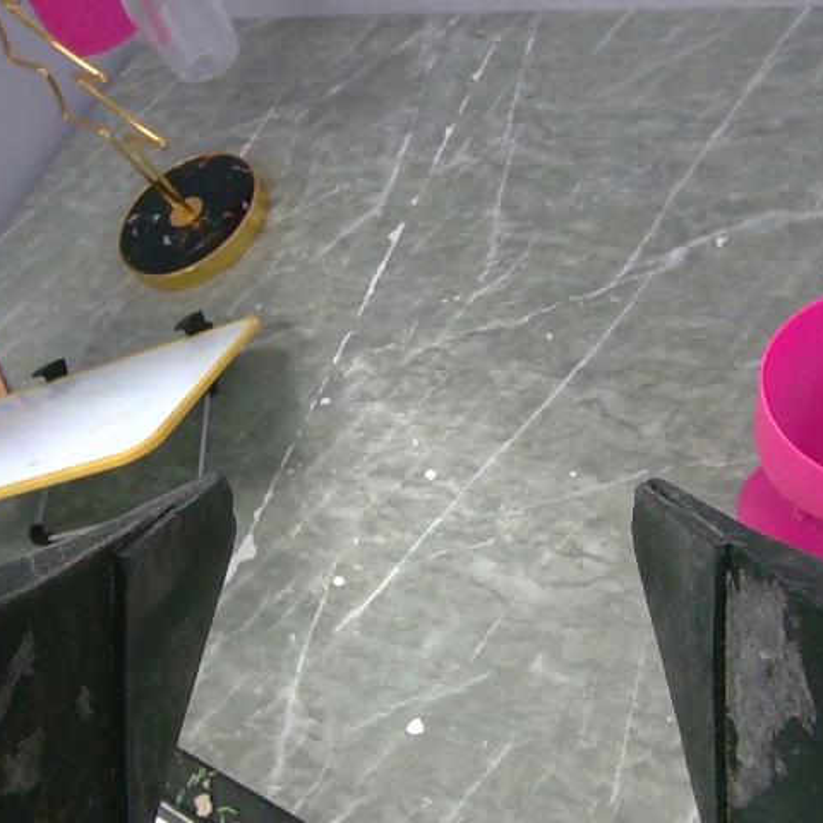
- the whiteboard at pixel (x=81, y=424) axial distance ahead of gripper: 19 cm.
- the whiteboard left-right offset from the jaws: Left 25 cm.
